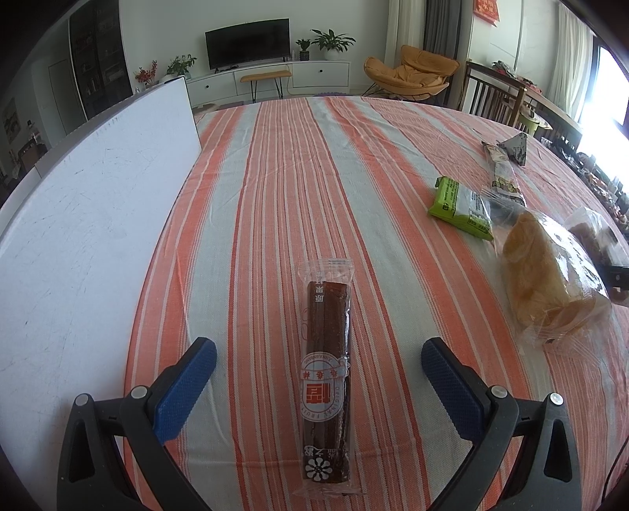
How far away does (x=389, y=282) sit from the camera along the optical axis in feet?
0.437

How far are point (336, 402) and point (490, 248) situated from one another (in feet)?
0.510

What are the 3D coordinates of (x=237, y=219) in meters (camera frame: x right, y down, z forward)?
(-0.058, -0.036, 0.164)

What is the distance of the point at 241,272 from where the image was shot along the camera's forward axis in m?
0.137

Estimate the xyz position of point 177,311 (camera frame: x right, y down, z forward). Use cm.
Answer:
(-8.1, 2.4, 12.1)

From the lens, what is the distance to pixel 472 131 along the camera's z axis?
1.036 feet

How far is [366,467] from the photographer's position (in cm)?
7.7

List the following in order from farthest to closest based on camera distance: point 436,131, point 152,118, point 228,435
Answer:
1. point 436,131
2. point 152,118
3. point 228,435

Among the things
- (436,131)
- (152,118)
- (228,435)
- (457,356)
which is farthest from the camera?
(436,131)

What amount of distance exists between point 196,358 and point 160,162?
158 mm

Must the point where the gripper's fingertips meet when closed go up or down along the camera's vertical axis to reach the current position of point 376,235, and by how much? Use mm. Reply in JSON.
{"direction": "up", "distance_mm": 57}

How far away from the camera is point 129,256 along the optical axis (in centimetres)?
11.6

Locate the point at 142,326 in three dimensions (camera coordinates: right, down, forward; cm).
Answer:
(-10.6, 3.4, 11.4)

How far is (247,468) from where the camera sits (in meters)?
0.076

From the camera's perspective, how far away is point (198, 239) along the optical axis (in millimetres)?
154

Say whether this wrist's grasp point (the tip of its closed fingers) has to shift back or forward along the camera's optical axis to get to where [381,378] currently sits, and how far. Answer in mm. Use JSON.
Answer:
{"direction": "back", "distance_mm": 28}

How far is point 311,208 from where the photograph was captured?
17.0cm

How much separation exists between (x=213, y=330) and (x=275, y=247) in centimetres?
6.3

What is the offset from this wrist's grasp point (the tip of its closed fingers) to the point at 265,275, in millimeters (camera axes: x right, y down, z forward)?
(-30, -32, 6)

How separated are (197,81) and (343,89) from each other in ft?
5.081

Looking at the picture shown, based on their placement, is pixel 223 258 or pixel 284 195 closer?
pixel 223 258

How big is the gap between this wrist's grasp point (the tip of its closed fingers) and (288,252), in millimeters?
51

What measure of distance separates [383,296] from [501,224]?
0.463 ft

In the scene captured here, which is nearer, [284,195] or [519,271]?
[519,271]

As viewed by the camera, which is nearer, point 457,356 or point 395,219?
point 457,356

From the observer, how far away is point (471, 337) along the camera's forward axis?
0.111m

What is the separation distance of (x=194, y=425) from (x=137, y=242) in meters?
0.116
